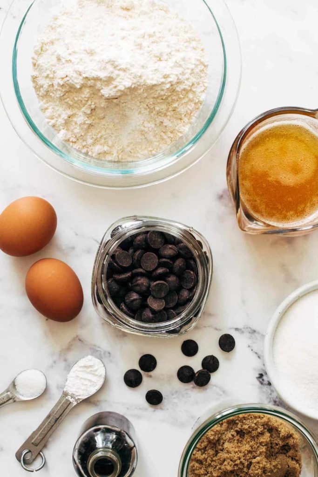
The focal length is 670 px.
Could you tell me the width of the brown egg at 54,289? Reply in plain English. It's about 4.3 cm across.
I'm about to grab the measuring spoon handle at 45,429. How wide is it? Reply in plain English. roughly 1.3 cm
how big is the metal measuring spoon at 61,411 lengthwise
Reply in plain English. Around 11.2 cm, longest side.
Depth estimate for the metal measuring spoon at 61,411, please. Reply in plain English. Its depth is about 57.0 cm.
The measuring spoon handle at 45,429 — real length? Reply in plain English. Around 7.0 cm, longest side.
